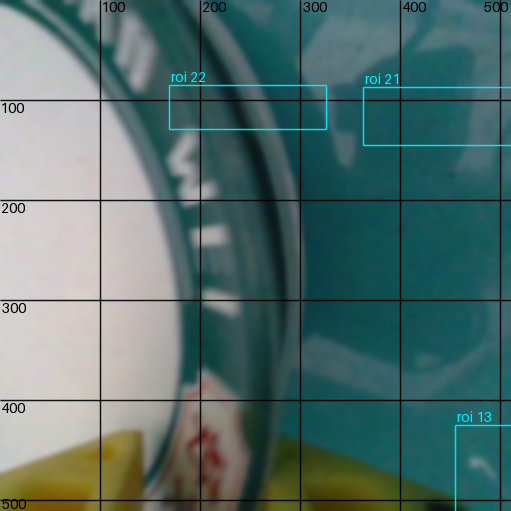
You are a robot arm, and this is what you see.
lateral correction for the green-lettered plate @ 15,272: left
